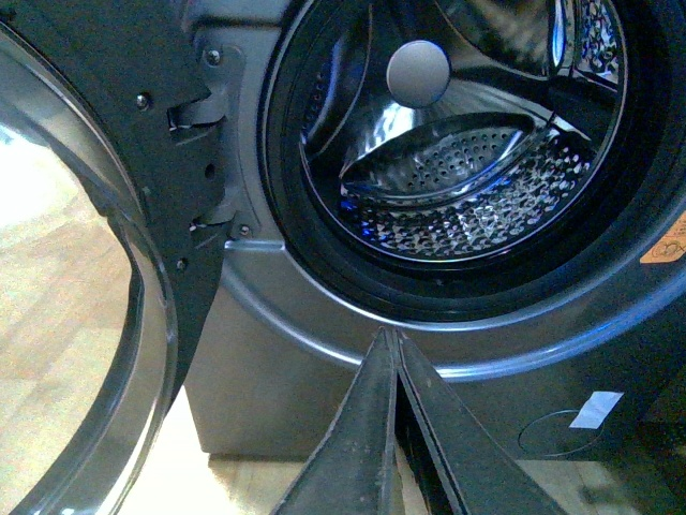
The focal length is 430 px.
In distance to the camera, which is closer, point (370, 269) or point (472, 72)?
point (370, 269)

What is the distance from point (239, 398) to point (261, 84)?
0.377 meters

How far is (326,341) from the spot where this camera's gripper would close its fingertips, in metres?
0.387

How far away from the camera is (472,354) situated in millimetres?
495

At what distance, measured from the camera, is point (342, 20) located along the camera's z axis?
0.309 meters

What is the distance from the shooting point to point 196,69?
0.949ft

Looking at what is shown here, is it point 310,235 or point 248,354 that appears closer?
point 310,235

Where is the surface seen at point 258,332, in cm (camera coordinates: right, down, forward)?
(-9.1, 7.4, 46.5)

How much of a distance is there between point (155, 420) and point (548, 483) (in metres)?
0.570

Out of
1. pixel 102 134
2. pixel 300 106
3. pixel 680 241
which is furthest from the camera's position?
pixel 680 241

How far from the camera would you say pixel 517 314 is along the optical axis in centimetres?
46.5

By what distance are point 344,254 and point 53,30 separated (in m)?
0.296

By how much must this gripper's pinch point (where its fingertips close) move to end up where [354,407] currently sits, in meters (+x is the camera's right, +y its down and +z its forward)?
(-0.008, 0.006, -0.030)

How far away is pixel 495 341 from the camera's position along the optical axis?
1.585 feet

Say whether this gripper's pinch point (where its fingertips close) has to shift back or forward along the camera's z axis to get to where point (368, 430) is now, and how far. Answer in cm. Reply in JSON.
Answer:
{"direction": "back", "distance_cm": 3.5}

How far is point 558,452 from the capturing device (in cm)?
60.4

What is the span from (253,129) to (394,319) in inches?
9.68

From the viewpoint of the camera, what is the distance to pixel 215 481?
607 millimetres

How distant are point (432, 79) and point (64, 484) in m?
0.722

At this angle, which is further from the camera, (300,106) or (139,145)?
(300,106)

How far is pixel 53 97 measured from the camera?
0.631 feet

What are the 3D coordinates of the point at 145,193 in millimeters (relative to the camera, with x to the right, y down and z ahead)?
(-126, -45, 272)

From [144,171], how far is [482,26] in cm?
63.3

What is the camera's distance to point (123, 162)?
0.816 feet

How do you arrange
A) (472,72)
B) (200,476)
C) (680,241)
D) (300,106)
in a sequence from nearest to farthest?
(300,106) → (680,241) → (200,476) → (472,72)

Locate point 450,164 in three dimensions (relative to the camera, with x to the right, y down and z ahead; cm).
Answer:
(21.0, -19.3, 83.1)

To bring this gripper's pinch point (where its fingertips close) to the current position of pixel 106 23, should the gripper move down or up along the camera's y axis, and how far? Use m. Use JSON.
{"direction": "up", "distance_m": 0.145}
